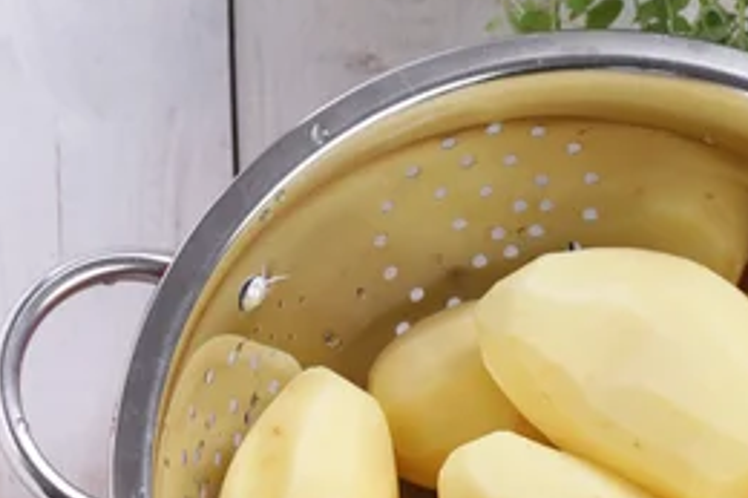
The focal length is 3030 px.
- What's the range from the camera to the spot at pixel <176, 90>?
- 89.1 cm
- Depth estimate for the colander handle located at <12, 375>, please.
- 75.0 cm
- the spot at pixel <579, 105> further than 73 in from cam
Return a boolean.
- False
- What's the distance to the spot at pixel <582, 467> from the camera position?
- 74.0 cm
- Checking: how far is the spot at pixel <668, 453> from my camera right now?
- 73.5 cm
